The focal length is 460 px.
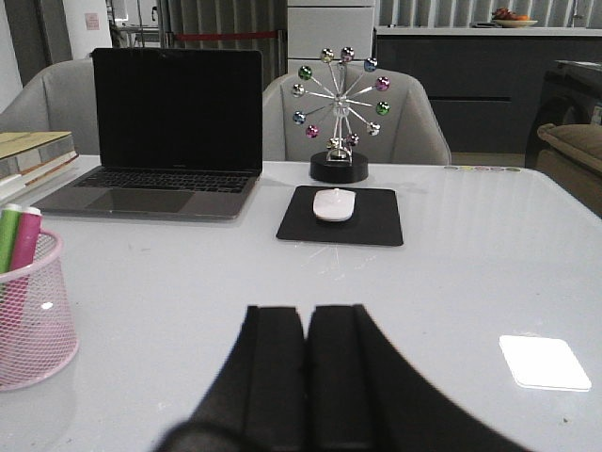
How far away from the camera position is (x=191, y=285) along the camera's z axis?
19.38 inches

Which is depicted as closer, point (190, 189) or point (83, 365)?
point (83, 365)

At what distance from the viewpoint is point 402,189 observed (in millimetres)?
761

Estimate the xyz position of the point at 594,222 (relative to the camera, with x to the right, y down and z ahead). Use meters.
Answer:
(0.407, 0.010, 0.642)

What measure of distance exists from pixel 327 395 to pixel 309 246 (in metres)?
0.49

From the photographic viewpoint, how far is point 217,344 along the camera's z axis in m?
0.41

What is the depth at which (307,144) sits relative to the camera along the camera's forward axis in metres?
1.05

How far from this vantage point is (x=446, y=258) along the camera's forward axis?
0.55 metres

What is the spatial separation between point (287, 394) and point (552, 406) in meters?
0.34

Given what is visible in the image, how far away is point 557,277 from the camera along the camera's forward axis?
50.8cm

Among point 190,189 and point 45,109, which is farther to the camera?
point 45,109

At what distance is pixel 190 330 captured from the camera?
423 millimetres

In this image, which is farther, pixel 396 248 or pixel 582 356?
pixel 396 248

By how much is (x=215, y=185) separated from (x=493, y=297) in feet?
1.48

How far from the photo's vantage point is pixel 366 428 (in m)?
0.08

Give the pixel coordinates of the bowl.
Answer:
(514, 17)

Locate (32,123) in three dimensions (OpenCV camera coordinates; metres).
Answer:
(-0.645, -0.222, 1.135)

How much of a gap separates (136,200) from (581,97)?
168.3 centimetres
